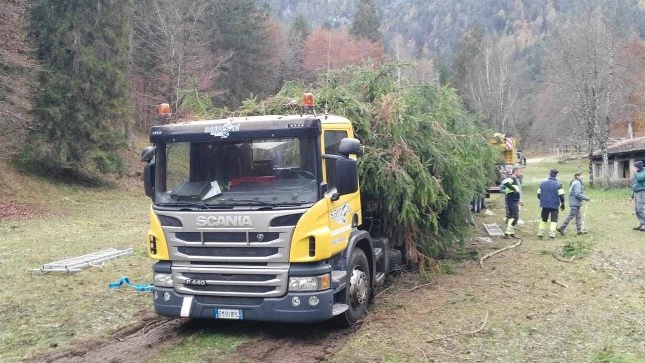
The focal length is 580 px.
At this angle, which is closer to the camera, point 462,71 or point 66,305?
point 66,305

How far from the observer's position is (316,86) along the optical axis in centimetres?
1076

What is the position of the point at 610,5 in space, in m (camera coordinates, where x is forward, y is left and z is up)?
(49.47, -24.30, 14.84)

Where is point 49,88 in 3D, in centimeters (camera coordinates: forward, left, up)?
(2575, 1204, 408)

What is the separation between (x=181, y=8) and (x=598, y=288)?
32024 millimetres

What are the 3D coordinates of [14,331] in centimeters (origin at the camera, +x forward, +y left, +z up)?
(728, 387, -189)

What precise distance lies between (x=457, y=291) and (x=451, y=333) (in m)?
2.31

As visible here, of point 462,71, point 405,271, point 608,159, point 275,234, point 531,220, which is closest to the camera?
point 275,234

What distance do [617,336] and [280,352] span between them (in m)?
3.88

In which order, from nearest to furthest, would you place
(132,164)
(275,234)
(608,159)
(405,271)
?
(275,234)
(405,271)
(132,164)
(608,159)

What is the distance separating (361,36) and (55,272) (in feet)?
187

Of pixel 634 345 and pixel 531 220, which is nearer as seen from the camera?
pixel 634 345

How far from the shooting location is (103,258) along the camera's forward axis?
11702mm

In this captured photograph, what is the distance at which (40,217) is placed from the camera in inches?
807

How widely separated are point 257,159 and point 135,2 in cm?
2884

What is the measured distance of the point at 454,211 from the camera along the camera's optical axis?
1070 cm

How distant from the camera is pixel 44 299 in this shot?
883cm

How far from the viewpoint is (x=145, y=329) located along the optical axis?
24.3 feet

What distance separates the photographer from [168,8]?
33.4 meters

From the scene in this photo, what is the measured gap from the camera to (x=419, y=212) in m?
9.56

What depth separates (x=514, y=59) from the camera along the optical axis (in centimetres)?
7691

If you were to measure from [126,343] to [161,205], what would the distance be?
5.51ft

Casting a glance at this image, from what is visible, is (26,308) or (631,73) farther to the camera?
(631,73)
